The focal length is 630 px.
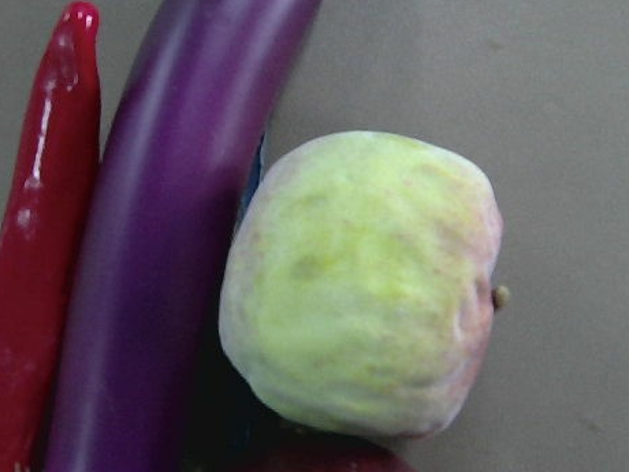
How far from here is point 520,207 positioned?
21.1cm

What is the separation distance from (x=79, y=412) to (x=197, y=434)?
1.54 inches

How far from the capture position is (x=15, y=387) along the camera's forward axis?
17.3 cm

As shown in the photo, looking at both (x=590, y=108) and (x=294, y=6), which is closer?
(x=294, y=6)

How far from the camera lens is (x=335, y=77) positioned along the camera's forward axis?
0.213m

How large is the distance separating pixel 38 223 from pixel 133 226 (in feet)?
0.103

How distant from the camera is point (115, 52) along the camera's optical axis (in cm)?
21.0

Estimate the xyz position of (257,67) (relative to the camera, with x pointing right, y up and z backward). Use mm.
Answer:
(-16, 47, -176)

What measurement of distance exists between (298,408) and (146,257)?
57mm

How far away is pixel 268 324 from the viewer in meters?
0.139

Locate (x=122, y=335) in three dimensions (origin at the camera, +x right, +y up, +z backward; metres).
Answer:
(-0.050, -0.026, -0.164)

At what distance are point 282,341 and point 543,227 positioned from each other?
0.112m

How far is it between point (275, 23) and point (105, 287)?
0.087 meters

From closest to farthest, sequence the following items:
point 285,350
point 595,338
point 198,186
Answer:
point 285,350 < point 198,186 < point 595,338

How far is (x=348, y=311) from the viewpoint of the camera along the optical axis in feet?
0.444

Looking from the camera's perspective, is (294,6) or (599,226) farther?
(599,226)

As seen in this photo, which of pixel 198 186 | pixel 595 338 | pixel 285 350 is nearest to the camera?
pixel 285 350

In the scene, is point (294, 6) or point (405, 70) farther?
point (405, 70)

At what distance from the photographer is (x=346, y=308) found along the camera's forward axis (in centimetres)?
13.5

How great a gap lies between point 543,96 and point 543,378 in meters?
0.093

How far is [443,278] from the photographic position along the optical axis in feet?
0.453

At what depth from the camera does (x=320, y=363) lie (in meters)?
0.137

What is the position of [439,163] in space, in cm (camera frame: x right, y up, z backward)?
(2.9, 1.7, -14.8)
